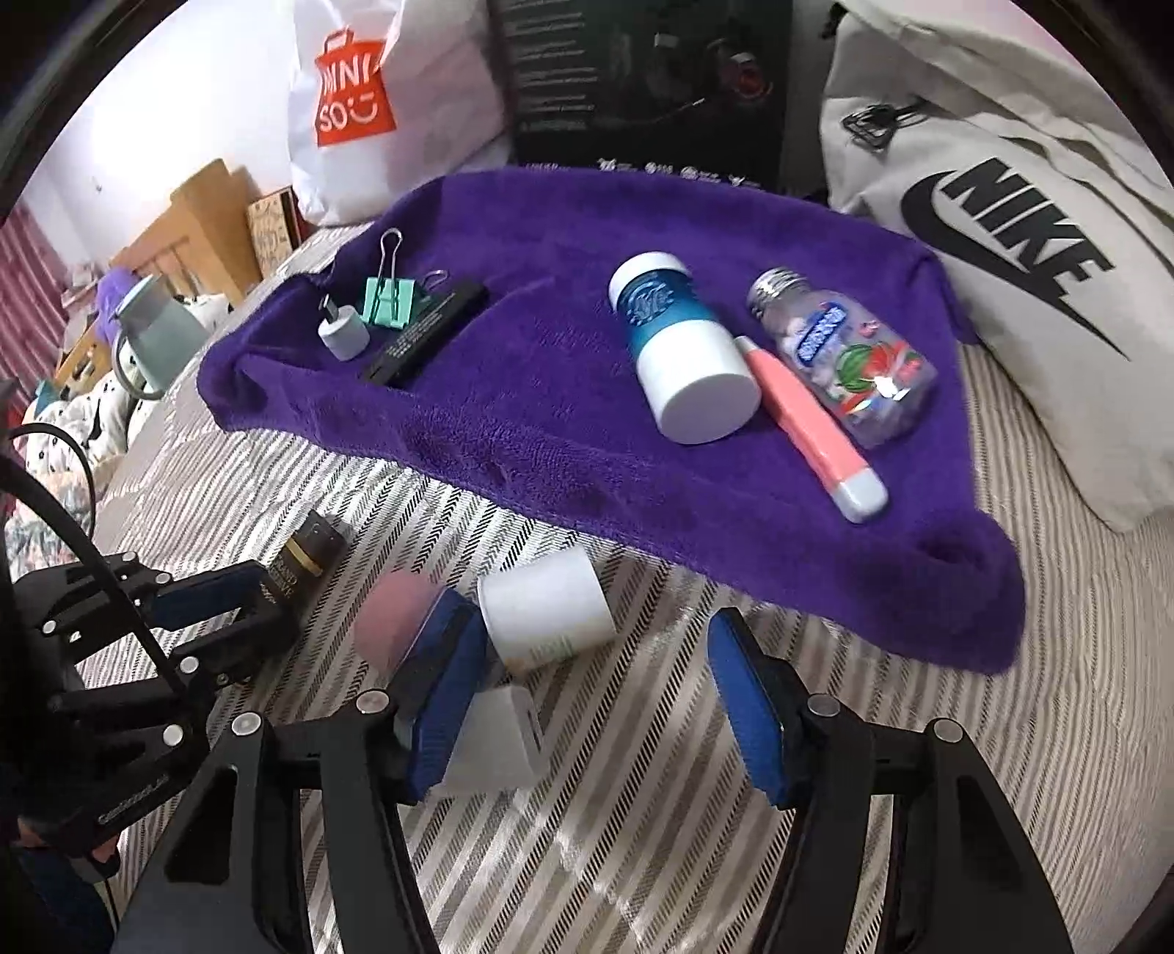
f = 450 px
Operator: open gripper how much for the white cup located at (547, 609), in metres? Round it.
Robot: 0.03 metres.
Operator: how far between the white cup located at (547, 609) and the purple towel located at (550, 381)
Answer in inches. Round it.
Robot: 4 inches.
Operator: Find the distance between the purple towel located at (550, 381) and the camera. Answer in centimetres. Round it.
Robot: 18 centimetres.
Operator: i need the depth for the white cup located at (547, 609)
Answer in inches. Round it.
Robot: 4 inches.
